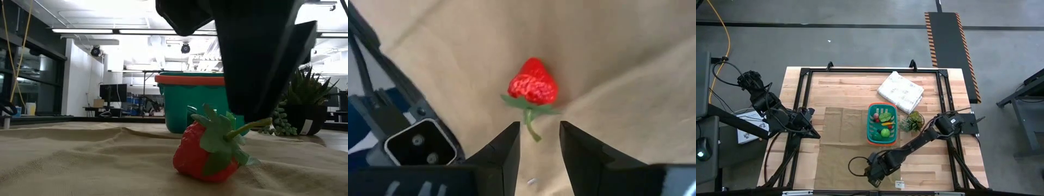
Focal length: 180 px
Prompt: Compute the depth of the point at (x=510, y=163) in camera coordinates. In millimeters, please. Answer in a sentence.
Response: The camera is 70 mm from the point at (x=510, y=163).

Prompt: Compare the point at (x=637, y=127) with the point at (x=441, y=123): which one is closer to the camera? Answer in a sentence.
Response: Pretty sure it's the point at (x=637, y=127).

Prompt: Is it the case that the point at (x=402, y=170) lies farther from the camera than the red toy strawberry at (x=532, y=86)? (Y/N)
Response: N

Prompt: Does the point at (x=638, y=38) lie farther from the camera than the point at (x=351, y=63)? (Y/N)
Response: N

